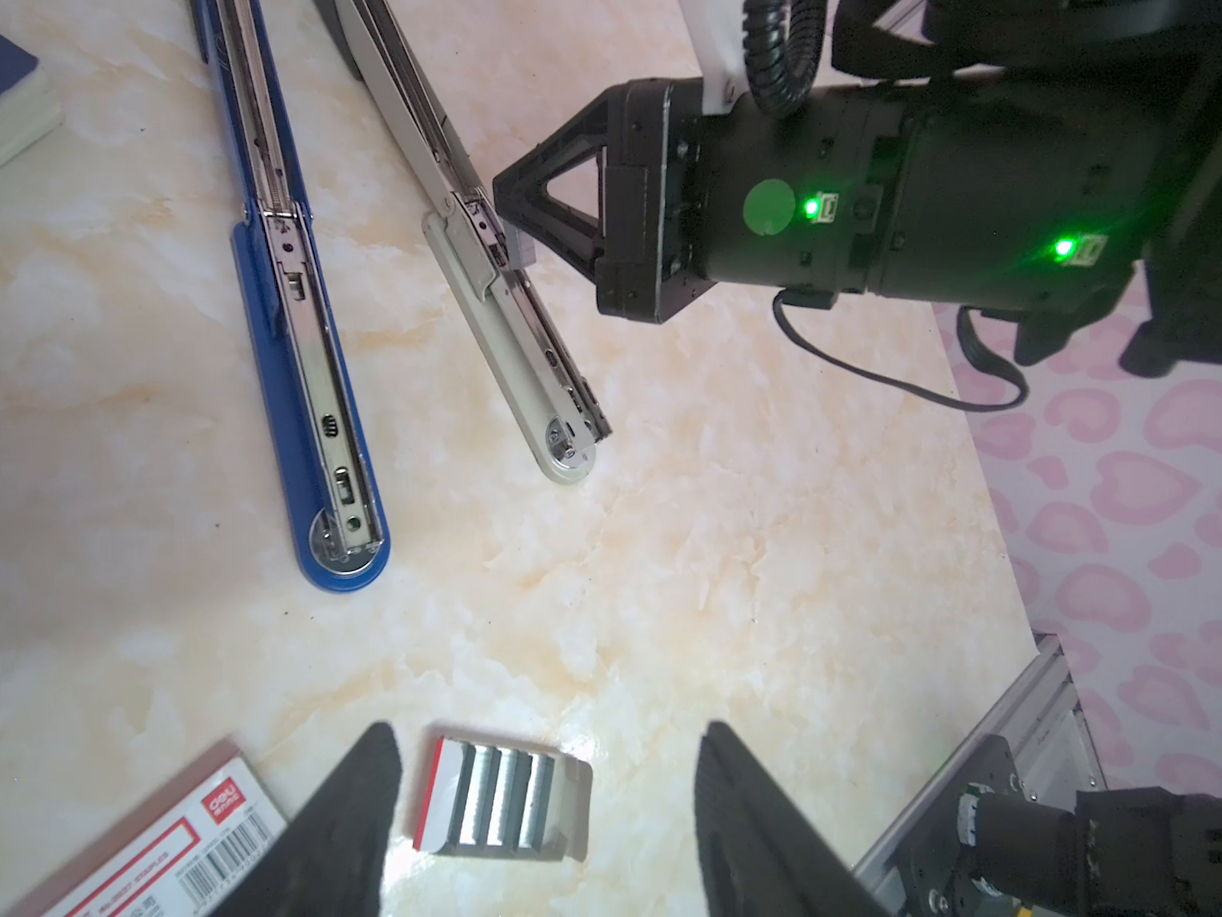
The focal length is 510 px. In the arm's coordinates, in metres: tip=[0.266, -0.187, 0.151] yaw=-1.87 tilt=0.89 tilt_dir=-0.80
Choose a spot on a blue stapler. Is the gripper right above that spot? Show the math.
Blue stapler: at (307, 358)
Where the gripper would land: (359, 680)
Gap right in the picture ≈ -0.037 m
Gap up in the picture ≈ 0.115 m
Picture right, in the arm's axes = (cos(yaw), sin(yaw)) = (cos(-1.87), sin(-1.87)) = (-0.295, -0.956)
Picture up, in the arm's axes = (-sin(yaw), cos(yaw)) = (0.956, -0.295)
Move = gap right * picture right + gap up * picture up = -0.037 * (-0.295, -0.956) + 0.115 * (0.956, -0.295) = (0.121, 0.001) m
Goal = tip + move = (0.266, -0.187) + (0.121, 0.001) = (0.387, -0.186) m
Length of the move = sqrt(0.121^2 + 0.001^2) = 0.121 m
Lined up (within 0.02 m)? 0.121 >= 0.02, so no
